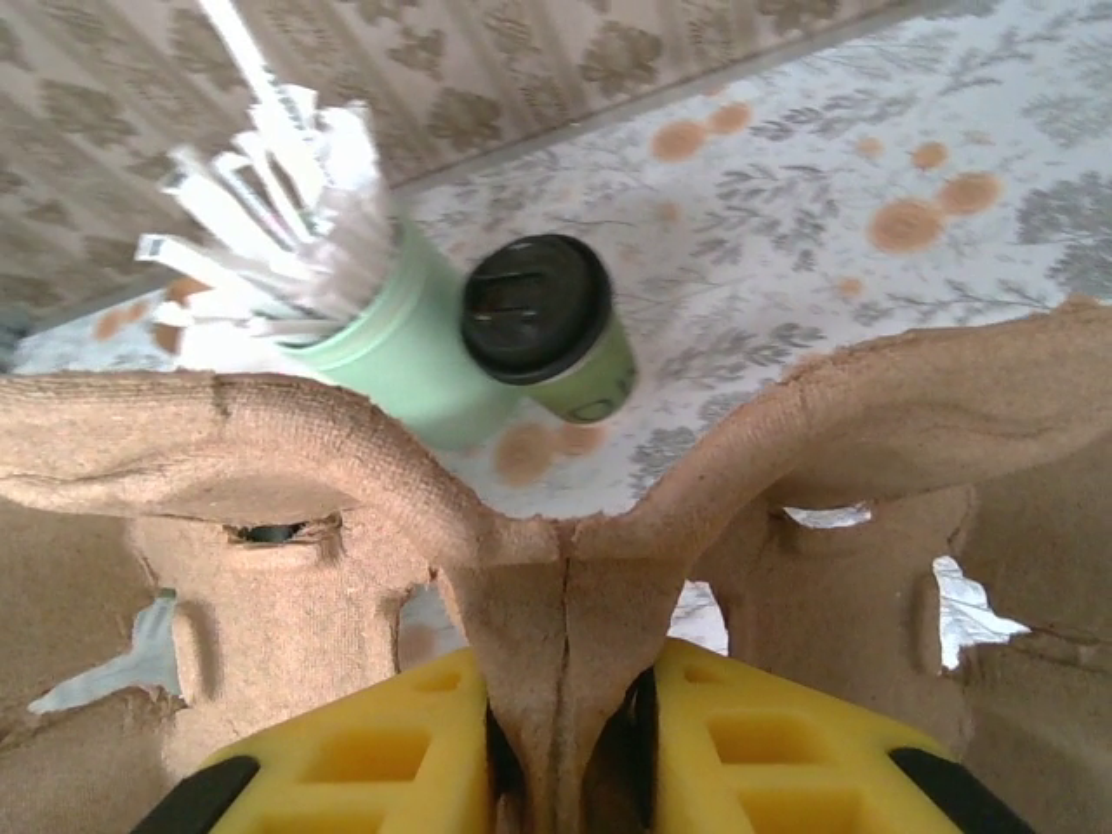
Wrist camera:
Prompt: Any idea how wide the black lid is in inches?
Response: 3.3 in.

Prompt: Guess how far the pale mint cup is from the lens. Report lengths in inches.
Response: 14.7 in.

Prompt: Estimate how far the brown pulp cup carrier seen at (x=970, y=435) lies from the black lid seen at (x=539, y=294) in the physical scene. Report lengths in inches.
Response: 11.1 in.

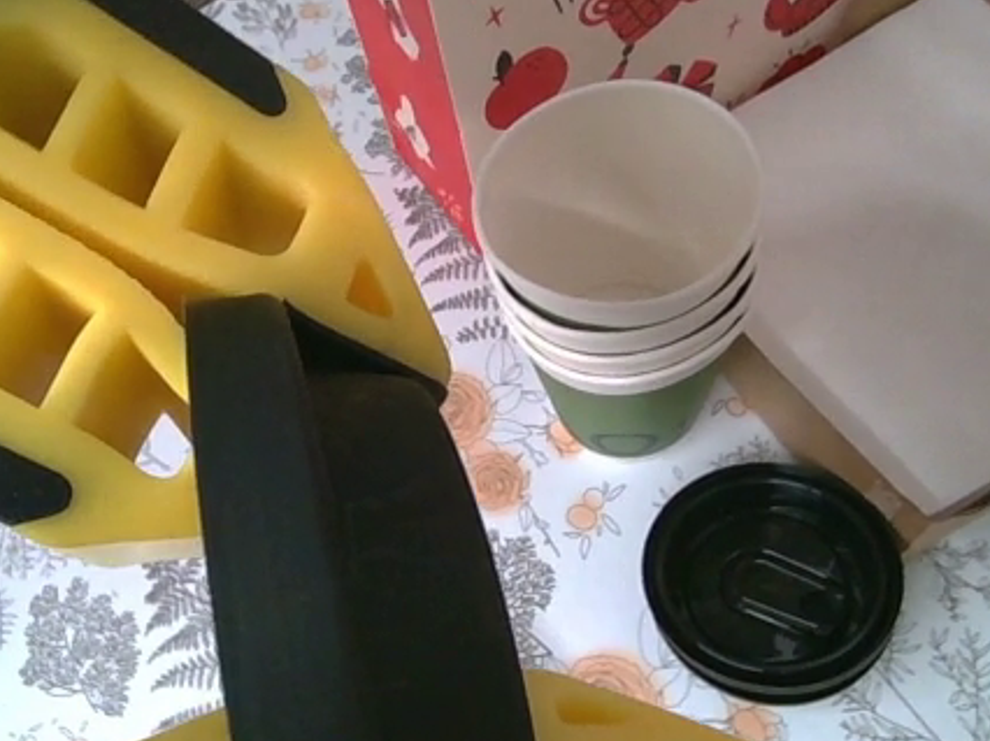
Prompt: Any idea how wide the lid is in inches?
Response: 3.5 in.

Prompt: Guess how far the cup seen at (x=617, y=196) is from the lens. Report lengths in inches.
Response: 13.2 in.

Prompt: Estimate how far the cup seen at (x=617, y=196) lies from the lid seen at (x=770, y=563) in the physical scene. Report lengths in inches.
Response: 6.0 in.

